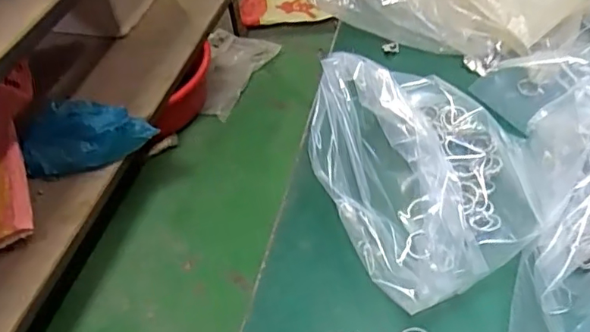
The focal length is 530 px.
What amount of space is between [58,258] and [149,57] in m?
0.57

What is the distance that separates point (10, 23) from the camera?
0.87 metres

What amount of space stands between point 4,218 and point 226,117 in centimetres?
65.1

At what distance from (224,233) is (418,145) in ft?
3.18

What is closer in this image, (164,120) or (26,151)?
(26,151)

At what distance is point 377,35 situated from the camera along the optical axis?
0.54 meters

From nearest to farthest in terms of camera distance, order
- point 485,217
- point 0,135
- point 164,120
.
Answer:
point 485,217, point 0,135, point 164,120

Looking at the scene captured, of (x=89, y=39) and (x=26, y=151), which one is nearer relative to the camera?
(x=26, y=151)

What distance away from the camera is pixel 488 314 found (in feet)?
1.18

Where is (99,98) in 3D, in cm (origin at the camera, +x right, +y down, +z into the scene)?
(-46.2, -16.1, 125.8)

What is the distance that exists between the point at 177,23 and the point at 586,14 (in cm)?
112.7

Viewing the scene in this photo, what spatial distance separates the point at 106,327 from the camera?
1138 millimetres

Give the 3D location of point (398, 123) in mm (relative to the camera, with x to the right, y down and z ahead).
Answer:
(66, -27, 339)

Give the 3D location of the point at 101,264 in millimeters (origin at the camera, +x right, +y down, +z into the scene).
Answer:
(-437, 222, 1203)

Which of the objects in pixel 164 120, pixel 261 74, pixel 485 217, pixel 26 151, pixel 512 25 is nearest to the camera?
pixel 485 217

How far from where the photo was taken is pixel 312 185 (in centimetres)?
42.3

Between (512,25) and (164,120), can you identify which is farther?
(164,120)

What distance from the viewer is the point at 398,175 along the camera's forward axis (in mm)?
407

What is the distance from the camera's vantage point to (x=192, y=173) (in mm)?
1348

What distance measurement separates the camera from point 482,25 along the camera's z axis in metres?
0.52

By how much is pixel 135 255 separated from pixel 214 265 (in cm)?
18.2

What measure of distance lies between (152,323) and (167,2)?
0.87 metres

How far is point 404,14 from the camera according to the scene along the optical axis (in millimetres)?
523
